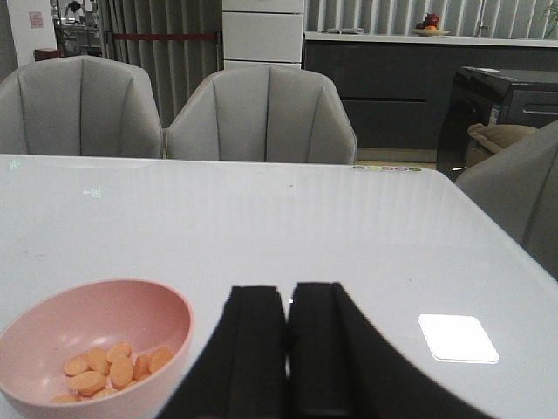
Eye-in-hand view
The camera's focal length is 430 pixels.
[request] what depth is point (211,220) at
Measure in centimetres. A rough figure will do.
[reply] 62 cm.
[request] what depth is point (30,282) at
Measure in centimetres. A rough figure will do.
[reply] 47 cm.
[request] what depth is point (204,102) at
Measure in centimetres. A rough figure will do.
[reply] 112 cm.
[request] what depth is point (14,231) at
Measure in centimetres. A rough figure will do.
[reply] 57 cm.
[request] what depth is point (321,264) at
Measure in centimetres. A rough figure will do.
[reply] 52 cm.
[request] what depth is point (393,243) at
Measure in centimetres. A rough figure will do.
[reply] 58 cm.
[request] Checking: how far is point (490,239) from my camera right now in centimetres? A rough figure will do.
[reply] 60 cm.
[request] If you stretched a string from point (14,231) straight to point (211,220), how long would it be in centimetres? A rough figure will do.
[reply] 26 cm.
